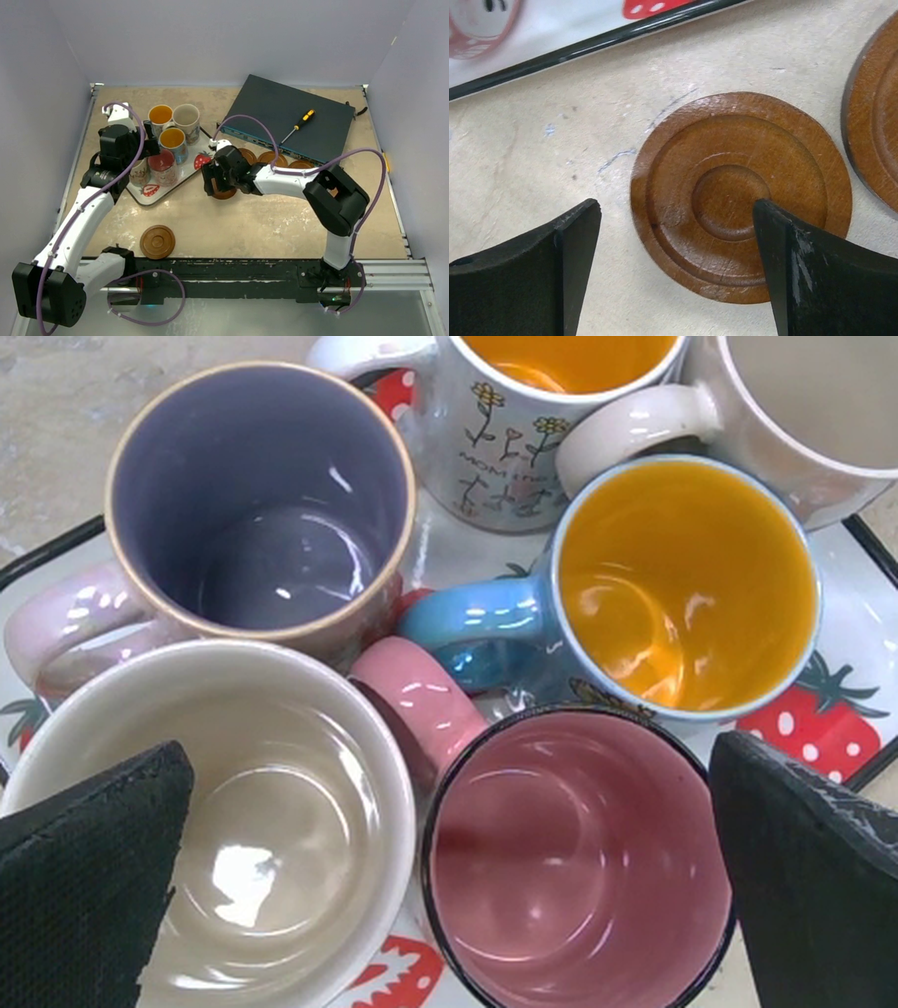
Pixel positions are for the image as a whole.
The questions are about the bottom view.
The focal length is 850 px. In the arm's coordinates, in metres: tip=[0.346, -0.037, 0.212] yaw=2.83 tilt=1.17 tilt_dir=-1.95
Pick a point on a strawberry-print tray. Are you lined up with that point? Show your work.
Strawberry-print tray: at (891, 687)
Spot straight below the gripper: (422, 799)
Gap right in the picture ≈ 0.215 m
Gap up in the picture ≈ 0.064 m
Picture right, in the arm's axes = (cos(yaw), sin(yaw)) = (cos(2.83), sin(2.83)) = (-0.952, 0.307)
Picture up, in the arm's axes = (-sin(yaw), cos(yaw)) = (-0.307, -0.952)
Move = gap right × picture right + gap up × picture up = 0.215 × (-0.952, 0.307) + 0.064 × (-0.307, -0.952) = (-0.224, 0.005) m
Target = tip + move = (0.346, -0.037) + (-0.224, 0.005) = (0.122, -0.032) m
Length of the move = √((-0.224)² + 0.005²) = 0.224 m
Lined up (within 0.02 m)? 0.224 ≥ 0.02, so no
